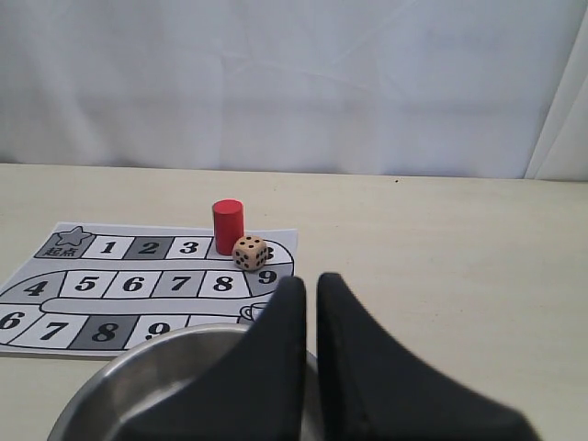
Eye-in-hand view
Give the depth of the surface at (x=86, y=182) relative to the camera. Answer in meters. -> That's 0.682 m.
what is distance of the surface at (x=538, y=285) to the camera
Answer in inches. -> 18.7 in from the camera.
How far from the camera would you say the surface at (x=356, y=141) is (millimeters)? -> Somewhere near 695 mm.
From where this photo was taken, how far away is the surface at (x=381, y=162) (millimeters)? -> It's 709 mm away.
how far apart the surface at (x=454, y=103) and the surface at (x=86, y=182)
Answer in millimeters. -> Estimated: 553 mm.
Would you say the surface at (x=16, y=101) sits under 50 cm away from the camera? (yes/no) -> no
